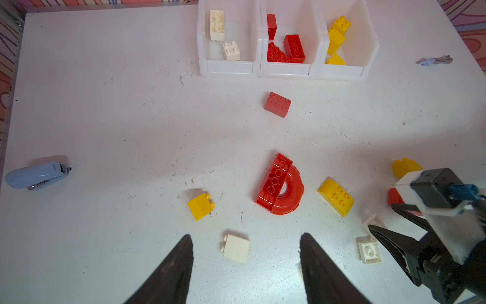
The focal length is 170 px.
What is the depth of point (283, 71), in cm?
35.2
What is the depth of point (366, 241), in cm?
31.3
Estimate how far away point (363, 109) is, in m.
0.39
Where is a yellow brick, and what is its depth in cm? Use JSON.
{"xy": [335, 60], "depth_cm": 37.7}
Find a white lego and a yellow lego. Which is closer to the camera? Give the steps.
White lego: at (235, 248), depth ≈ 27.4 cm
Yellow lego: at (331, 191), depth ≈ 31.4 cm
Compare the depths: 27.4 < 31.4
Closer: white lego
